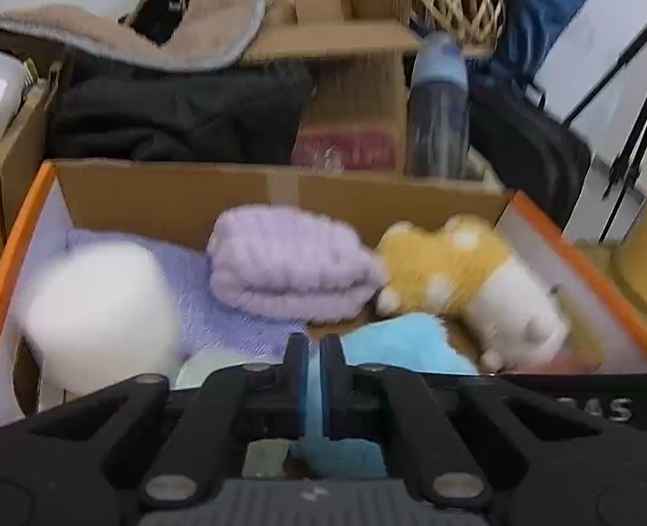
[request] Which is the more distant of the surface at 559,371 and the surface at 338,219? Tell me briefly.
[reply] Farther: the surface at 338,219
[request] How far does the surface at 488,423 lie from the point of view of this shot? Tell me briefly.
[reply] Maybe 7.8 cm.
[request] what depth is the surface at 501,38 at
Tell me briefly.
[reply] That's 70.9 cm.
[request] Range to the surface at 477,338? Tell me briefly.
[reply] Roughly 29.4 cm.
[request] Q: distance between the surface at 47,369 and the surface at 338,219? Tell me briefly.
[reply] Roughly 19.9 cm in a straight line.
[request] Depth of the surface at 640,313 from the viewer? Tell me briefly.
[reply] The camera is 38.5 cm from the surface at 640,313.
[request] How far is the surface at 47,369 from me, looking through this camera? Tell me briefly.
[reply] Close to 16.4 cm.
